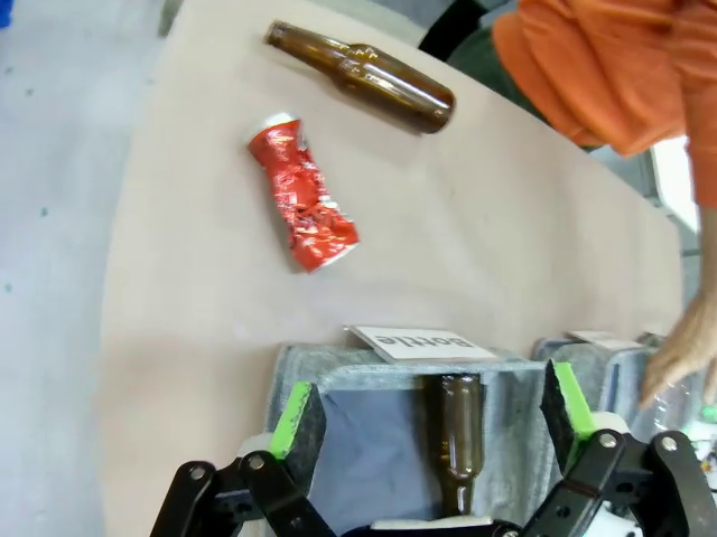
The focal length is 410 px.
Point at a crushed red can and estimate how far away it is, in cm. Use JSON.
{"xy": [322, 235], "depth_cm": 30.5}
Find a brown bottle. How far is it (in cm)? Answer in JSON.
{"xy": [364, 72], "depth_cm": 34.0}
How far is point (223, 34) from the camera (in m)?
0.313
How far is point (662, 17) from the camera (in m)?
0.347
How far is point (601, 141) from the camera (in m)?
0.583
